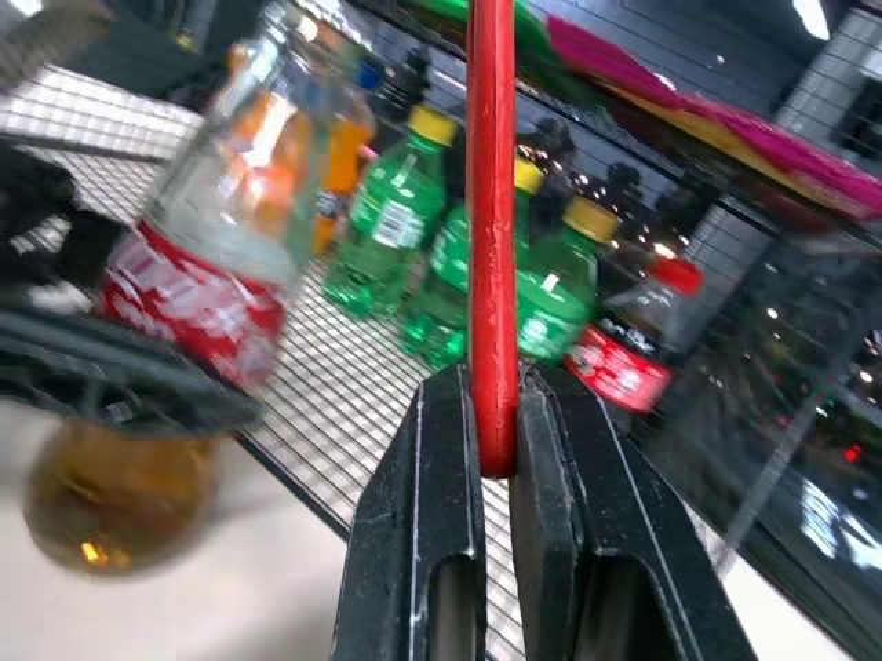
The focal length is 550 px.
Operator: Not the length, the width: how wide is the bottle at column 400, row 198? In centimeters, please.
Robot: 6 cm
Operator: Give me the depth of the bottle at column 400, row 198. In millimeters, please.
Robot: 373 mm
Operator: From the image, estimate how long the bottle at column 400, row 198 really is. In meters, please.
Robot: 0.16 m
